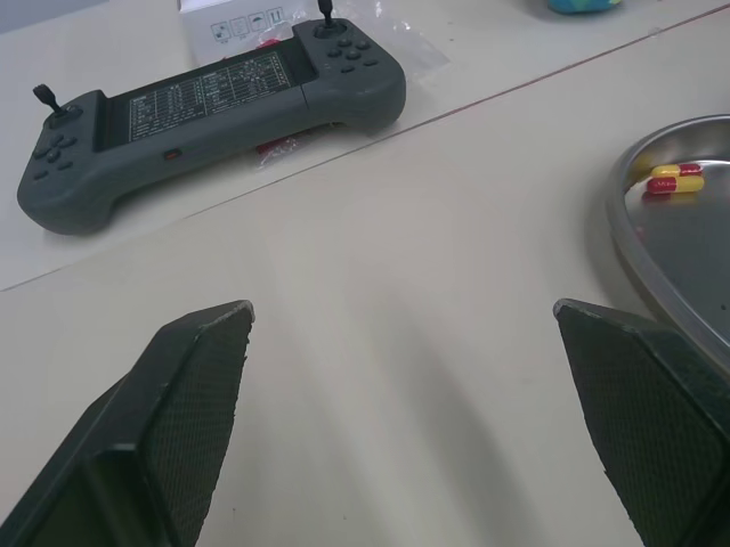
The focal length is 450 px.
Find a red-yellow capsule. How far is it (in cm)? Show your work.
Position in the image: (665, 185)
Opposite edges: (647, 186), (704, 183)
Size in pixels = √((704 - 647)² + (186 - 183)²) = 57 px
Physical size ≈ 2.7 cm
Distance from the camera = focal length · physical size / size in pixels = 450 · 2.7 / 57 = 21.3 cm
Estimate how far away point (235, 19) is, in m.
0.293
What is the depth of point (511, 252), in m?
0.194
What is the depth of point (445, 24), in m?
0.339
